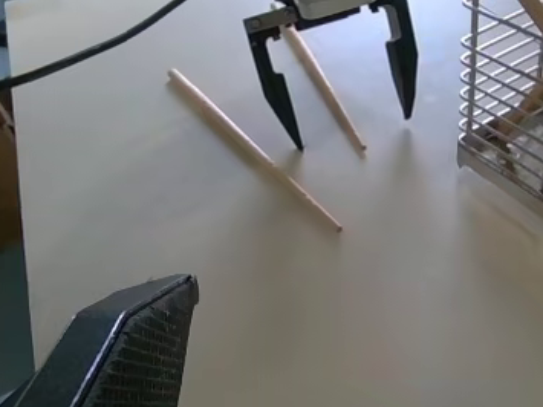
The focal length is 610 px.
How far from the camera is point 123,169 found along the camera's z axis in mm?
427

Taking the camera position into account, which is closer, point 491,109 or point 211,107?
point 491,109

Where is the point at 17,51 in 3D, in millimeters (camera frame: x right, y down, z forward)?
(-234, -140, 589)

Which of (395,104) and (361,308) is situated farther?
(395,104)

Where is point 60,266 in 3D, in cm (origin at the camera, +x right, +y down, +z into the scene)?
(-12.4, 3.8, 36.2)

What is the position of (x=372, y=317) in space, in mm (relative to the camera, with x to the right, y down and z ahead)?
(50, 56, 291)

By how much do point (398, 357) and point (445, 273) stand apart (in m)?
0.057

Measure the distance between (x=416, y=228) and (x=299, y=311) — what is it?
3.26 inches

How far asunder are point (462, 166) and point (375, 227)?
0.072m

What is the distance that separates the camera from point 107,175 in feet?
1.389

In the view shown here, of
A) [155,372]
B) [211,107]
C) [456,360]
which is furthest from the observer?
[211,107]

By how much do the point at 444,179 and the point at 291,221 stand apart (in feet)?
0.311

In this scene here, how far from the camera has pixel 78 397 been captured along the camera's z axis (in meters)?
0.063

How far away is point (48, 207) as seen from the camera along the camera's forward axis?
1.341 feet

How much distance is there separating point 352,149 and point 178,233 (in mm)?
125

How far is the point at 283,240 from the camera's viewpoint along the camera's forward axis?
1.130 feet

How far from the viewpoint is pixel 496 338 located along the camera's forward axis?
267mm

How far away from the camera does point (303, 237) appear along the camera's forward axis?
1.124 ft

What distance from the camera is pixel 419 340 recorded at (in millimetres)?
275

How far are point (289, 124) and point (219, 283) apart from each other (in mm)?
124

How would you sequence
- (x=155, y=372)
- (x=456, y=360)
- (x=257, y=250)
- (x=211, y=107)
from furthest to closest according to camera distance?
(x=211, y=107)
(x=257, y=250)
(x=456, y=360)
(x=155, y=372)

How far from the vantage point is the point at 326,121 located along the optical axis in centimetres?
42.4

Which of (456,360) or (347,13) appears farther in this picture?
(347,13)
